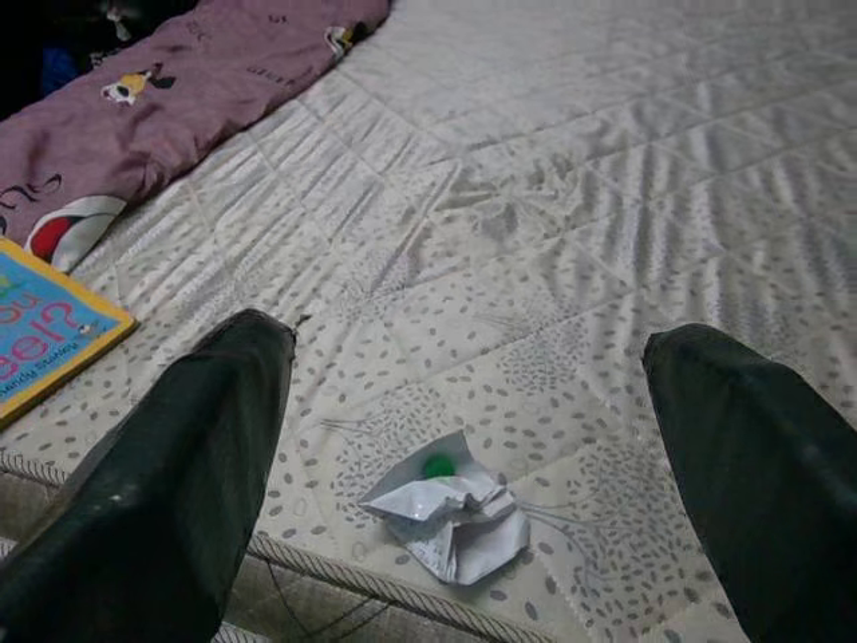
The white paper wrapper located at 462,525 width? A rough figure will do.

roughly 7 cm

